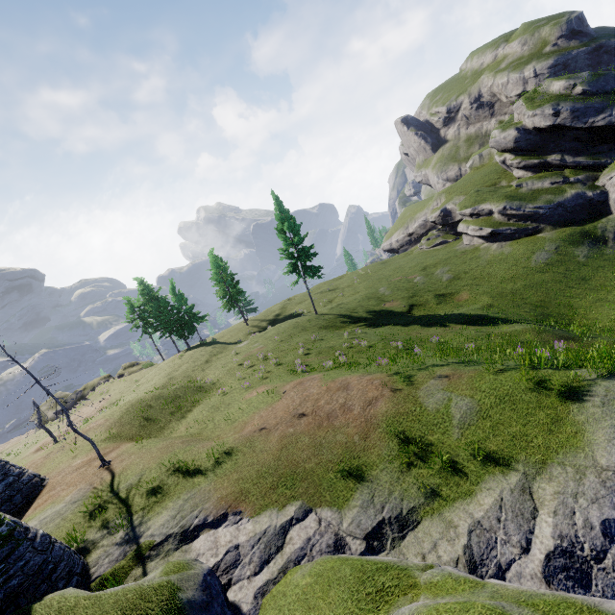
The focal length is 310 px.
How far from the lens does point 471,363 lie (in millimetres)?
14828

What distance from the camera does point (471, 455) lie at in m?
9.76

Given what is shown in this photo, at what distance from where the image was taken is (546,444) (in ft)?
29.3

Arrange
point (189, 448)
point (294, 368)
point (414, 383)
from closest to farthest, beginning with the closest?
point (414, 383), point (189, 448), point (294, 368)

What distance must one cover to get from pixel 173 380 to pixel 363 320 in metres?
21.0

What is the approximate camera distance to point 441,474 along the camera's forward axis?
32.1ft

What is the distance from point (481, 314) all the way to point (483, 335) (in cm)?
568

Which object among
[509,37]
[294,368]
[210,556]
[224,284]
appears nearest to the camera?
[210,556]

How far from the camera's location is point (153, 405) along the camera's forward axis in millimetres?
23438

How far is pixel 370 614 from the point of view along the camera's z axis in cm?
616

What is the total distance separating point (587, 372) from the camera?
1002cm

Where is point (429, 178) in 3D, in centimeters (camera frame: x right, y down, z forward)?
(2782, -2958, 7038)

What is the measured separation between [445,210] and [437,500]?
49908mm

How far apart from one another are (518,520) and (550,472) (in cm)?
158

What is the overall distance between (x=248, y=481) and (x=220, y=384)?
15.0m

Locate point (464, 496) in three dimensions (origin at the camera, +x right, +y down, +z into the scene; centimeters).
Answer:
(459, 551, 898)

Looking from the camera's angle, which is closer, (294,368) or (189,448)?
(189,448)

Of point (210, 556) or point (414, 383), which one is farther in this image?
point (414, 383)

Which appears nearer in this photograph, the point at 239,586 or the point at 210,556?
the point at 239,586

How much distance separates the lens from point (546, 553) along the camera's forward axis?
7.29m

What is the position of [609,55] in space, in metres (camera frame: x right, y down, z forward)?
(46.13, -38.50, 46.94)

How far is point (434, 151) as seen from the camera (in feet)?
229

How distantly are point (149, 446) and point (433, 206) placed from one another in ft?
181
